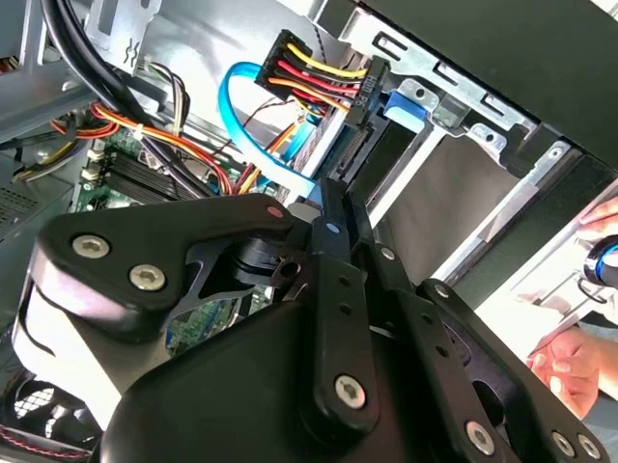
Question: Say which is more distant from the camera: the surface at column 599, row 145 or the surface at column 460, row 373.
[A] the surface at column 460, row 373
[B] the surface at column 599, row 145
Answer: B

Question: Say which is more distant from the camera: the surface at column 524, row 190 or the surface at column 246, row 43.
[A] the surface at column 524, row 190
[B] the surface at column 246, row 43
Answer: B

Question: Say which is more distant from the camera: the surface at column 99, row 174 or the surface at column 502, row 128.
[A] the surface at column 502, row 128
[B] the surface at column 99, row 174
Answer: B

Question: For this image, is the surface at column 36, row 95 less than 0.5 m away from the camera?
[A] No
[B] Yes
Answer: B

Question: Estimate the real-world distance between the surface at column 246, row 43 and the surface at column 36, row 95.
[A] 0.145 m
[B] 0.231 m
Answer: A

